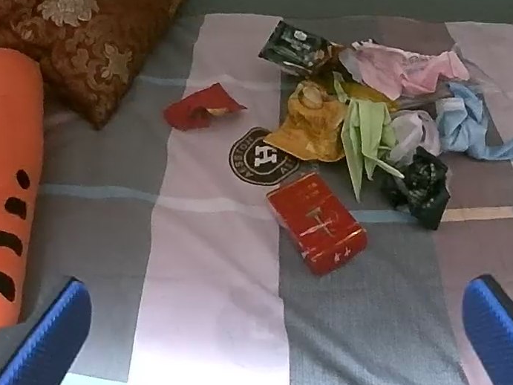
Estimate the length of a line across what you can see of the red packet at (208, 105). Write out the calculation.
Physical size ≈ 8.0 cm
Opposite edges: (169, 124), (230, 96)
Size in the image = √((230 - 169)² + (124 - 96)²) = 67 px
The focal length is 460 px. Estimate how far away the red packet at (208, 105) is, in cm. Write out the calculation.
Depth = focal length × physical size / size in the image = 460 × 8.0 / 67 = 54.9 cm
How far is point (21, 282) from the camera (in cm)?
34.3
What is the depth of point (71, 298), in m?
0.102
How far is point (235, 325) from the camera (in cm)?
36.3
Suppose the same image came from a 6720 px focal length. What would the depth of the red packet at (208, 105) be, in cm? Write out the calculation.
Depth = focal length × physical size / size in the image = 6720 × 8.0 / 67 = 802.4 cm
